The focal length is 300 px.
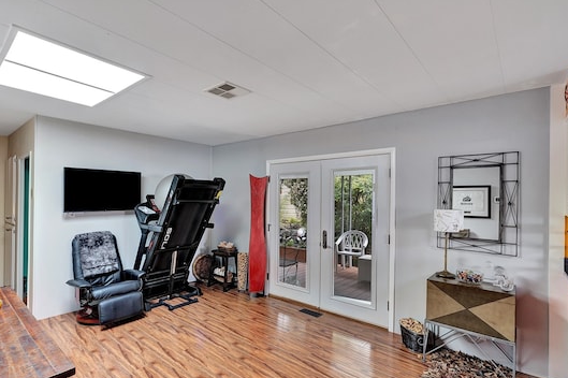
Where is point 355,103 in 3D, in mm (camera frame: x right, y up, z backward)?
(728, 870, -3207)

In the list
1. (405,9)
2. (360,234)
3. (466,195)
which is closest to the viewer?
(405,9)

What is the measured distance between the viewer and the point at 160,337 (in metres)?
3.15

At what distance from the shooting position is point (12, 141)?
4.65 m

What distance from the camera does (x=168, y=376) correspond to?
2.48m

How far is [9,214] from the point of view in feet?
15.2

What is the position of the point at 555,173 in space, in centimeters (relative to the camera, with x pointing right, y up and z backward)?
(226, 12, -269)

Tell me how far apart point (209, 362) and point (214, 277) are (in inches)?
99.8

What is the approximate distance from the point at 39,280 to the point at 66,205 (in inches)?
37.4

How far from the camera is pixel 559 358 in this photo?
2.60 metres

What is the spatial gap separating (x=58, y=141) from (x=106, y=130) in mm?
641

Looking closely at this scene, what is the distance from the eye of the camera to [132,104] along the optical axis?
10.3ft

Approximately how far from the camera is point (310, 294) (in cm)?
429

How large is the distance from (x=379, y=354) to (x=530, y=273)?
152 cm

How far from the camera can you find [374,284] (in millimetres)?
3684

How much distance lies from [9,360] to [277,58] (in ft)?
7.21

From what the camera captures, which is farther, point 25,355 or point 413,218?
point 413,218

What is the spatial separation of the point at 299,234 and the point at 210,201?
1375mm

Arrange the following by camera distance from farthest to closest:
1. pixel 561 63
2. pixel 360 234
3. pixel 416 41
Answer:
pixel 360 234 > pixel 561 63 > pixel 416 41

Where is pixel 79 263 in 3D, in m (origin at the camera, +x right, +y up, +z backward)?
(-2.54, -0.93, -3.60)

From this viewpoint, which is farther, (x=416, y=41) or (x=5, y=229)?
(x=5, y=229)

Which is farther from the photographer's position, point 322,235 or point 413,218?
point 322,235

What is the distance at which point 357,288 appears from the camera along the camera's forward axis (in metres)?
3.87
